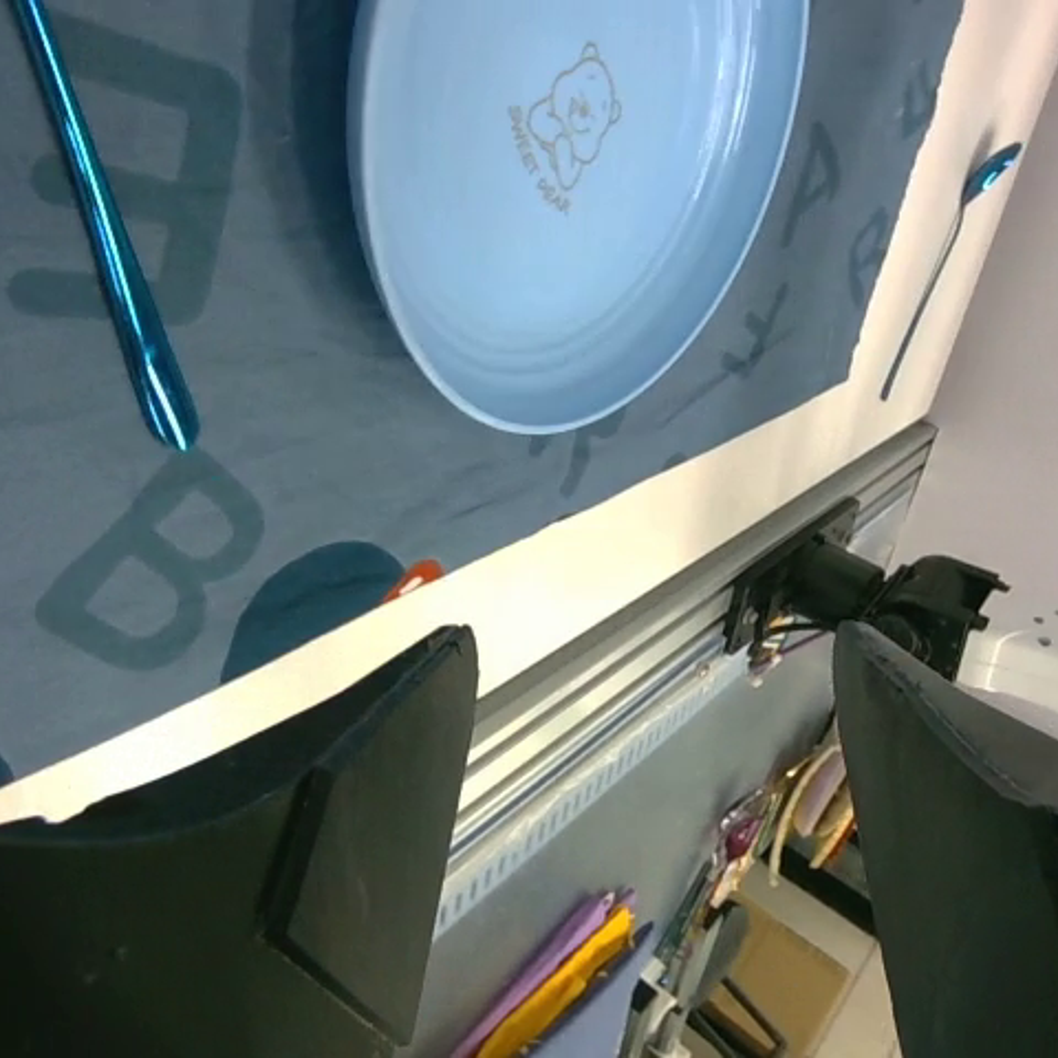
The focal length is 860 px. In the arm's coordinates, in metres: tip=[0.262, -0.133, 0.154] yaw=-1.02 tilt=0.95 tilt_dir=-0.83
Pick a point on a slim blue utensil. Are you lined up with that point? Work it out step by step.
Slim blue utensil: pixel (162, 391)
Where the gripper would land, going straight down: (204, 392)
Gap right in the image ≈ -0.010 m
Gap up in the image ≈ 0.006 m
Image right, in the arm's axes = (cos(yaw), sin(yaw)) = (cos(-1.02), sin(-1.02)) = (0.523, -0.852)
Image up, in the arm's axes = (-sin(yaw), cos(yaw)) = (0.852, 0.523)
Move = gap right × image right + gap up × image up = -0.010 × (0.523, -0.852) + 0.006 × (0.852, 0.523) = (0.000, 0.012) m
Goal = tip + move = (0.262, -0.133) + (0.000, 0.012) = (0.262, -0.121) m
Length of the move = √(0.000² + 0.012²) = 0.012 m
Lined up (within 0.02 m)? 0.012 < 0.02, so yes
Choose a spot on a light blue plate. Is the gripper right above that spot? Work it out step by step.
Light blue plate: pixel (569, 159)
Where the gripper would land, going straight down: (204, 392)
Gap right in the image ≈ 0.136 m
Gap up in the image ≈ 0.021 m
Image right, in the arm's axes = (cos(yaw), sin(yaw)) = (cos(-1.02), sin(-1.02)) = (0.523, -0.852)
Image up, in the arm's axes = (-sin(yaw), cos(yaw)) = (0.852, 0.523)
Move = gap right × image right + gap up × image up = 0.136 × (0.523, -0.852) + 0.021 × (0.852, 0.523) = (0.089, -0.105) m
Goal = tip + move = (0.262, -0.133) + (0.089, -0.105) = (0.351, -0.238) m
Length of the move = √(0.089² + (-0.105)²) = 0.138 m
Lined up (within 0.02 m)? 0.138 ≥ 0.02, so no
